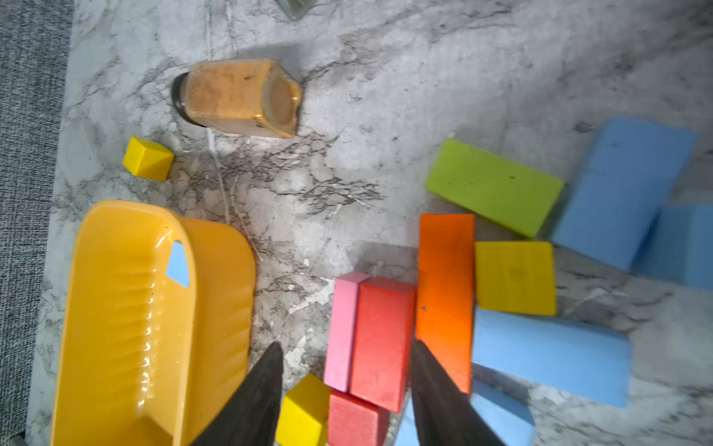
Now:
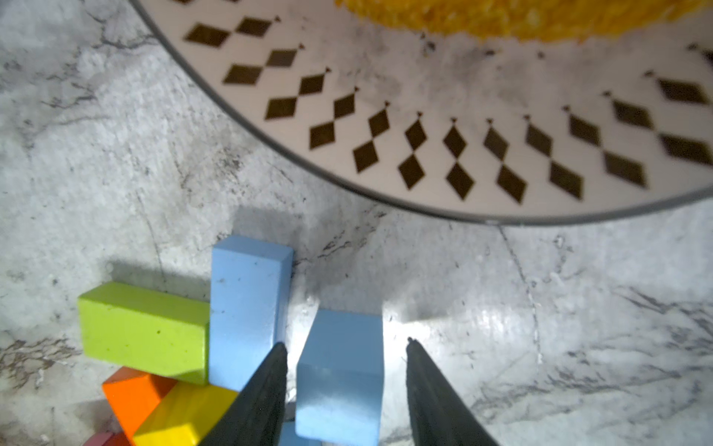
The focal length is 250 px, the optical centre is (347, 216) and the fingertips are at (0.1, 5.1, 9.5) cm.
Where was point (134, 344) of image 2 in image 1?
[479, 184]
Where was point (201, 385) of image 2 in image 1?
[530, 234]
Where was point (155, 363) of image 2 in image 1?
[488, 205]
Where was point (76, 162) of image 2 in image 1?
[467, 54]
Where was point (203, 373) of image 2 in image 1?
[538, 224]
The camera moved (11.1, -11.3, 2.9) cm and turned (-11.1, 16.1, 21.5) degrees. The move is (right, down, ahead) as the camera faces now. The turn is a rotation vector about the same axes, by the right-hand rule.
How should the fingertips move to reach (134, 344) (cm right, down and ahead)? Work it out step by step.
Same point in image 1: (479, 184)
Lens distortion: small
Corrected for the turn = (479, 184) rotated by (11.1, -16.1, -21.5) degrees = (377, 106)
Shift in x = 377 - 134 = 243 px
Pixels from centre = 377 - 347 = 30 px
Depth = (focal length * move right - pixels from centre * move ahead) / shift = (250 * 11.1 - 30 * 2.9) / 243 = (2775 - 87) / 243 = 2688 / 243 = 11.1 cm
Right of the camera: about -9.5 cm
Down from the camera: about 5.3 cm
From the fingertips = (right, down, depth) - fingertips = (-9.5, 5.3, 11.1) - (0.1, 5.1, 9.5) = (-9.6, 0.2, 1.6) cm
Between the fingers? no
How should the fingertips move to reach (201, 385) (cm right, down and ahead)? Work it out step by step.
Same point in image 1: (530, 234)
Lens distortion: small
Corrected for the turn = (530, 234) rotated by (11.1, -16.1, -21.5) degrees = (429, 138)
Shift in y = 138 - 385 = -247 px
Pixels from centre = 138 - 216 = -78 px
Depth = (focal length * move down - pixels from centre * move ahead) / shift = (250 * (-11.3) - (-78) * 2.9) / (-247) = (-2825 - (-226.2)) / (-247) = -2598.8 / (-247) = 10.5 cm
Right of the camera: about -6.2 cm
Down from the camera: about 6.7 cm
From the fingertips = (right, down, depth) - fingertips = (-6.2, 6.7, 10.5) - (0.1, 5.1, 9.5) = (-6.3, 1.6, 1.0) cm
Between the fingers? no
